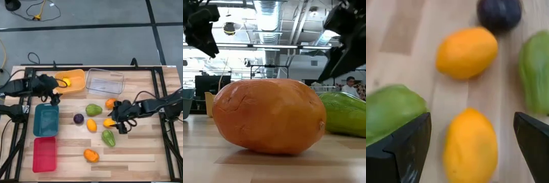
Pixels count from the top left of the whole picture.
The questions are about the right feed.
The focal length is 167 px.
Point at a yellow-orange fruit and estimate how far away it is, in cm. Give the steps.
Position in the image: (470, 147)
Opposite edges: (444, 145), (497, 145)
Size in pixels = 497 − 444 = 53 px
Real size ≈ 5.0 cm
Depth = focal length × real size / size in pixels = 167 × 5.0 / 53 = 15.8 cm
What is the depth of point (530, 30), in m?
0.268
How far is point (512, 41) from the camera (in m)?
0.258
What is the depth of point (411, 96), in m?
0.160
